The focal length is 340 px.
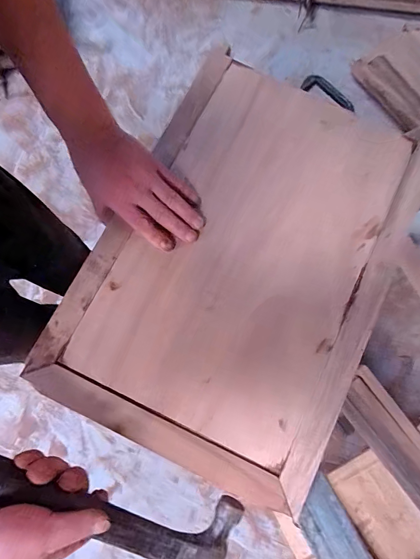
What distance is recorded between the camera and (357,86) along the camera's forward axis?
1.32 metres

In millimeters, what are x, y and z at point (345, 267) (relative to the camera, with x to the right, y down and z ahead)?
(169, -14, 411)

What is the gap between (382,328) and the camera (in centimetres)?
111.7

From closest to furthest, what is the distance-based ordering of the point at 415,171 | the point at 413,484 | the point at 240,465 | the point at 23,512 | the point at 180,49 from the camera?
the point at 23,512 → the point at 240,465 → the point at 415,171 → the point at 413,484 → the point at 180,49

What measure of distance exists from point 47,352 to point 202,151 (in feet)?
1.03

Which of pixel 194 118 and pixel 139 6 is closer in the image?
pixel 194 118

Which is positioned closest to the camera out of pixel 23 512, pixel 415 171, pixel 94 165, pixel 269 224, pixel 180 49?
pixel 23 512

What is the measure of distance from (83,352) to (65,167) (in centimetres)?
107.7

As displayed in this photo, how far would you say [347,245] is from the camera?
0.42 m

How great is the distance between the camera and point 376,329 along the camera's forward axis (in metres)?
1.12

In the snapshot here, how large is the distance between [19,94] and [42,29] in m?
1.19

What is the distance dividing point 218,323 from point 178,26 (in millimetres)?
1437

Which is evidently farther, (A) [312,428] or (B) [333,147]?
(B) [333,147]

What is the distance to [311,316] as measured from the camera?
1.300ft

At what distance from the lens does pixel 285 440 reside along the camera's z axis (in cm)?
36.3

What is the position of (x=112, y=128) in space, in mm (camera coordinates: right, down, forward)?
(-105, -164, 390)

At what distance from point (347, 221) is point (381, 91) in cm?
113.4

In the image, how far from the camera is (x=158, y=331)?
40.8 cm

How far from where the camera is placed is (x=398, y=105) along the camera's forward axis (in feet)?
4.13

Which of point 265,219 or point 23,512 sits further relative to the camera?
point 265,219

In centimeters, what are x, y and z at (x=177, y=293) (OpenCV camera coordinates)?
(-3.7, 1.8, 41.1)

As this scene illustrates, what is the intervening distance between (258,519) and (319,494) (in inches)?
30.08

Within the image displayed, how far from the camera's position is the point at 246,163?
1.507 feet
